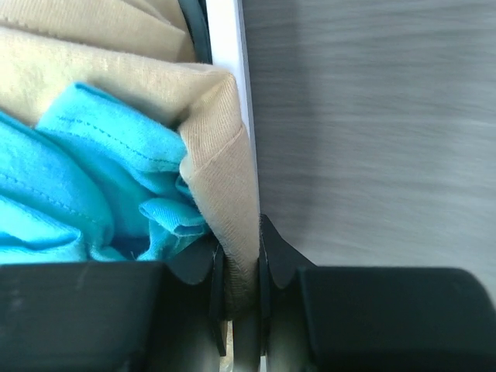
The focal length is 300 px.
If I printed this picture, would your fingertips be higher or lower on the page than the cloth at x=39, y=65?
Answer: lower
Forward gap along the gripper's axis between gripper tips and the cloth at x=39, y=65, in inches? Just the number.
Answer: 0.3
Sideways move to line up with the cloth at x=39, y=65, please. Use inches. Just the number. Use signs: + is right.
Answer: -2.5
